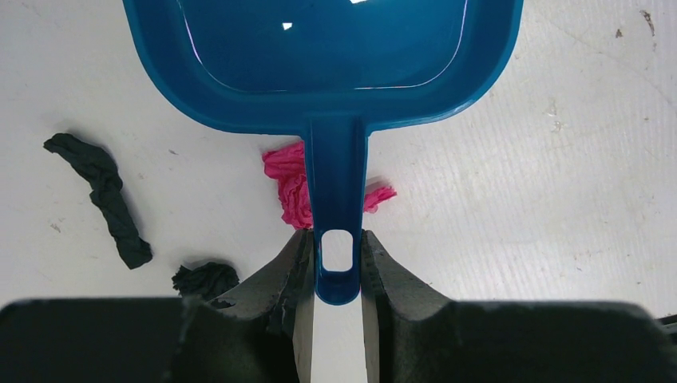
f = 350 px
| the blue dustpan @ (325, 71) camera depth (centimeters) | 12.1 |
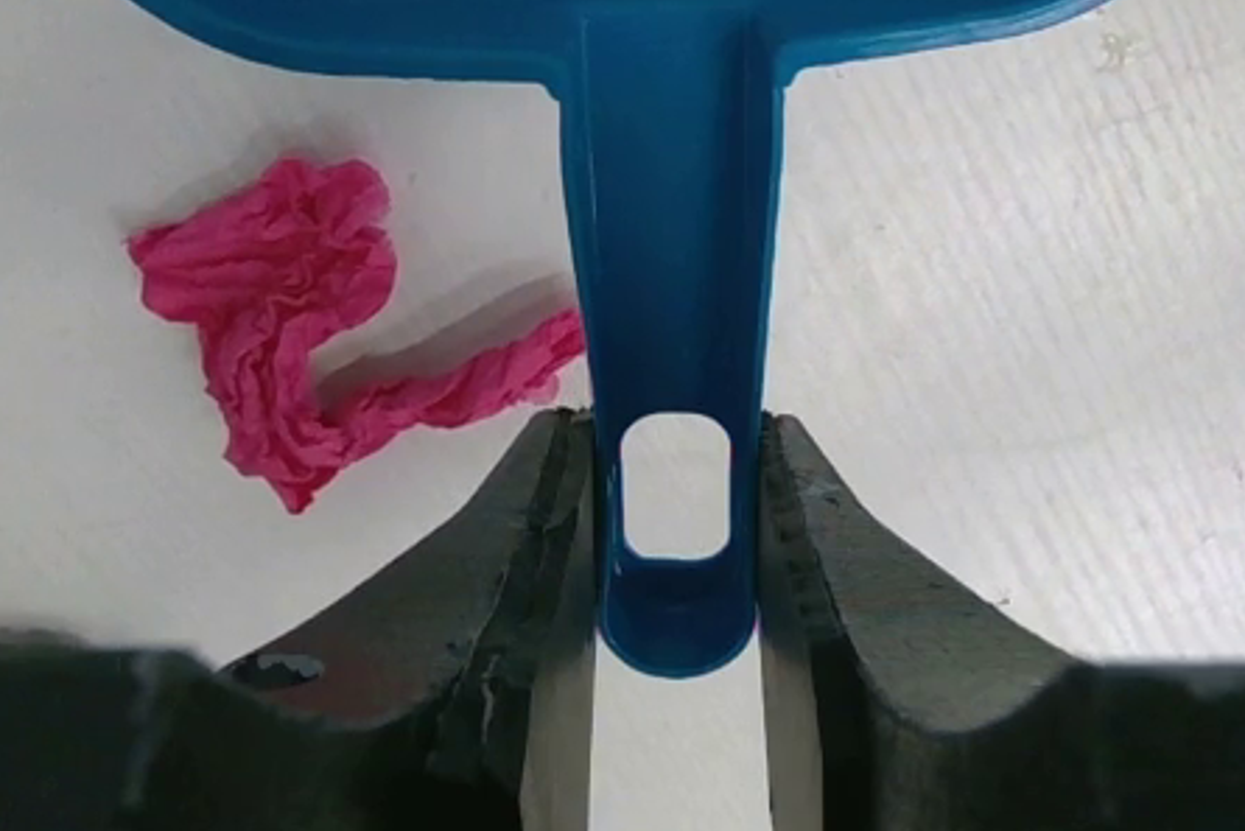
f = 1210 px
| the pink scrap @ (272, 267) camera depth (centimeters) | 24.1 |
